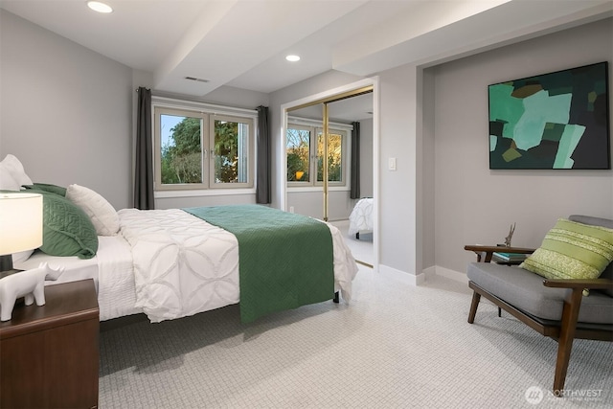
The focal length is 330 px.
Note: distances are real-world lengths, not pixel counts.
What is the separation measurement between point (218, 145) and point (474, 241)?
12.4 feet

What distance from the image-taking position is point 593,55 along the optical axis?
249 centimetres

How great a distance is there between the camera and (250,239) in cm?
225

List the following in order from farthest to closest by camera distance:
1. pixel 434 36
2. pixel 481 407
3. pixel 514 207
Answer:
pixel 514 207
pixel 434 36
pixel 481 407

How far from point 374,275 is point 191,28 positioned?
10.2ft

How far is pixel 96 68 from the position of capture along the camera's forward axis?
12.2ft

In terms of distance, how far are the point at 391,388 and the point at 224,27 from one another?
2.74 meters

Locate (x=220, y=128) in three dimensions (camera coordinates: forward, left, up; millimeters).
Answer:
(5121, 1330, 1174)

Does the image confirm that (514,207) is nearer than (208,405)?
No

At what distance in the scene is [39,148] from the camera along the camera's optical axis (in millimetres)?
3133

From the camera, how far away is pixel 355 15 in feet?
9.03

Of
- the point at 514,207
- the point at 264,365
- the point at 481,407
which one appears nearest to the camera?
the point at 481,407

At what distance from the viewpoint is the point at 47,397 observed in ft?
3.93

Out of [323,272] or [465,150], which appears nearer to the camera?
[323,272]

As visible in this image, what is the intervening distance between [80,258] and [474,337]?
2502 millimetres

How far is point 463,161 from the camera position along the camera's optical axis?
3.37 meters

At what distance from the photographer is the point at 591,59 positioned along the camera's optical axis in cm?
250

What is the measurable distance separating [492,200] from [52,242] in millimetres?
3439

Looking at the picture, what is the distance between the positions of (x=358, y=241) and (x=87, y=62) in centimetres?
383

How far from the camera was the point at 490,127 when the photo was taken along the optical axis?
3.08 meters

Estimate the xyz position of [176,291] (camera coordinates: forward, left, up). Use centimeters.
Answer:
(187, 74, -49)

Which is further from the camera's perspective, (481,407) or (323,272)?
(323,272)

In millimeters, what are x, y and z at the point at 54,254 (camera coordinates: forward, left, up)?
(1732, 1325, -261)
